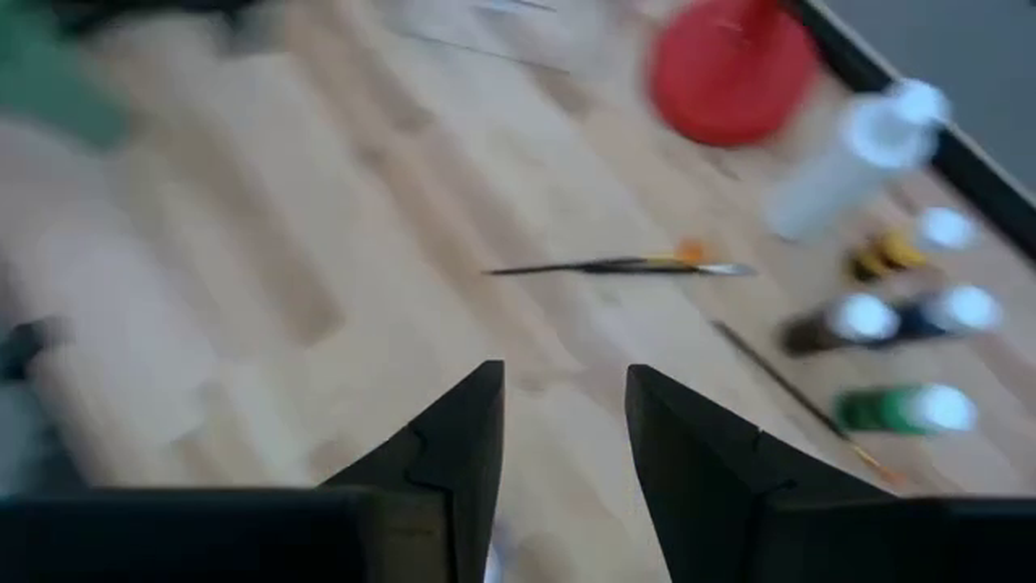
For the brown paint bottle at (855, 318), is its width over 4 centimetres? no
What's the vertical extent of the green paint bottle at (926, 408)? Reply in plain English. The green paint bottle at (926, 408) stands 10.0 centimetres high.
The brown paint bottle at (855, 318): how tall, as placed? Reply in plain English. The brown paint bottle at (855, 318) stands 10.1 centimetres high.
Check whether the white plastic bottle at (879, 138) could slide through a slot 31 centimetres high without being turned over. yes
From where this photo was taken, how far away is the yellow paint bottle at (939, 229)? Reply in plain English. Seen from the camera, the yellow paint bottle at (939, 229) lies at a depth of 34.2 centimetres.
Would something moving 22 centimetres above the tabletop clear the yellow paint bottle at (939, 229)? yes
